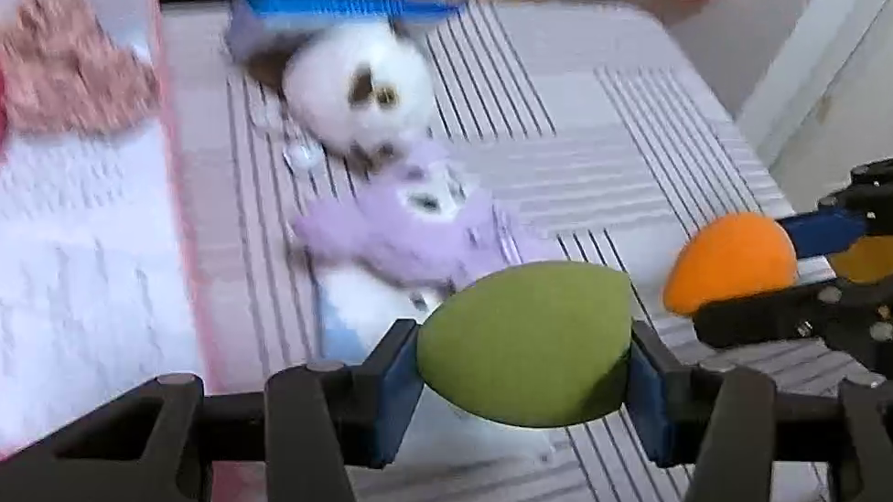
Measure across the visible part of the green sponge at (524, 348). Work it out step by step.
Real span: about 3.6 cm
Edge pixels: (524, 265), (524, 426)
Span in the image = 426 - 265 = 161 px
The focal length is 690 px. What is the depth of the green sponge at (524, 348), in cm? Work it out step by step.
Distance from the camera = focal length * real span / span in the image = 690 * 3.6 / 161 = 15.4 cm
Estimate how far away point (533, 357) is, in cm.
14.1
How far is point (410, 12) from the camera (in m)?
0.37
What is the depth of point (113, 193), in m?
0.31
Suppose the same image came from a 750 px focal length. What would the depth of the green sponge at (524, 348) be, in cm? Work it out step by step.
Distance from the camera = focal length * real span / span in the image = 750 * 3.6 / 161 = 16.8 cm
